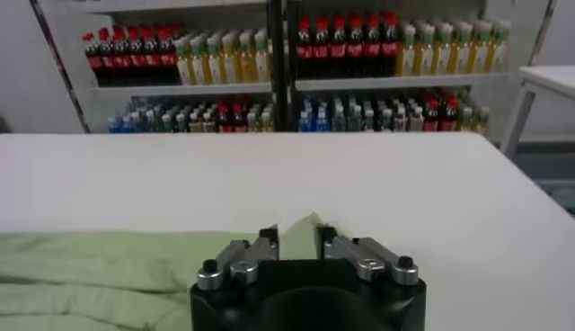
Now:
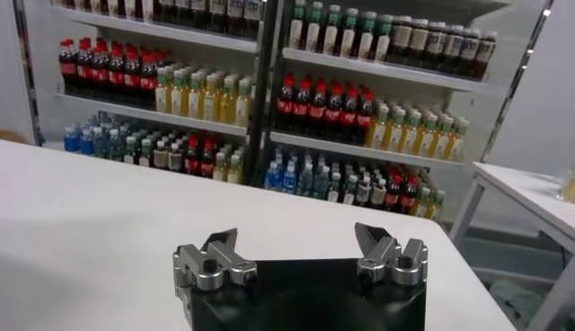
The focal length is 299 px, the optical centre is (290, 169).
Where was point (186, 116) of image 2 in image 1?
[211, 84]
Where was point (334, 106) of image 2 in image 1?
[356, 40]
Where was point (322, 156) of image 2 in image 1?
[352, 96]
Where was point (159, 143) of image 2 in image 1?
[192, 115]
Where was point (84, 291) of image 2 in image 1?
[158, 239]
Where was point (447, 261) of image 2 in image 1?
[492, 168]
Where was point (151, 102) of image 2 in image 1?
[176, 78]
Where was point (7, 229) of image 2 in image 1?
[87, 202]
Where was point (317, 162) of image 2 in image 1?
[348, 103]
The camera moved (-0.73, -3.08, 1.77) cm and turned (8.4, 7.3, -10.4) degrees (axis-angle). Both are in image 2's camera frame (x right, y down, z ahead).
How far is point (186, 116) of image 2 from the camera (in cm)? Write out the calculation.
Match in image 1: (211, 84)
Lens distortion: small
Without the rotation = (211, 84) rotated by (-8.4, -7.3, 10.4) degrees = (185, 111)
Shift in y = 111 - 116 = -5 px, too small to triangulate
Estimated depth ≈ 137.0 cm
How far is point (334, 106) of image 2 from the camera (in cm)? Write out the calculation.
Match in image 1: (356, 40)
Lens distortion: small
Without the rotation = (356, 40) rotated by (-8.4, -7.3, 10.4) degrees = (332, 101)
Shift in y = 101 - 106 = -5 px, too small to triangulate
Estimated depth ≈ 132.3 cm
